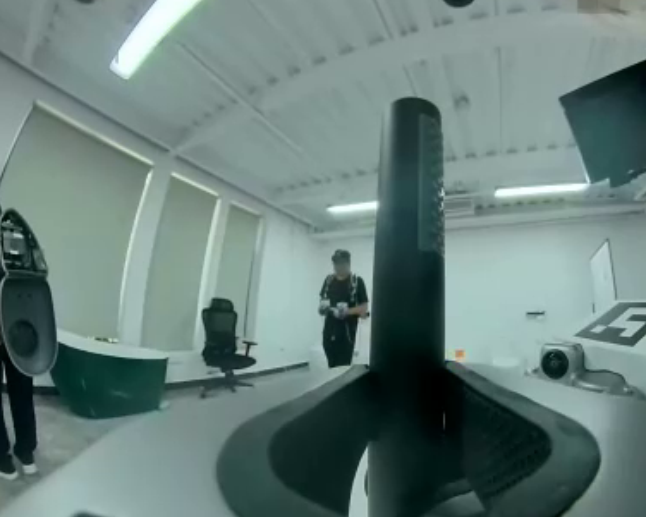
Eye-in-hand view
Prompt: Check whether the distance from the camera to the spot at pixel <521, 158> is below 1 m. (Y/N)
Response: N

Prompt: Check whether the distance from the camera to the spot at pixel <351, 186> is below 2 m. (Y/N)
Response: N

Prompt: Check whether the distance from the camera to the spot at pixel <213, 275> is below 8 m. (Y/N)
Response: Y

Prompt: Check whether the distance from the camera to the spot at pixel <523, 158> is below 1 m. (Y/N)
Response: N

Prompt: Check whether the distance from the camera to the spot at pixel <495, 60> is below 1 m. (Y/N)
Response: N

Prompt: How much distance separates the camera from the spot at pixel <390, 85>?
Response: 202.9 cm

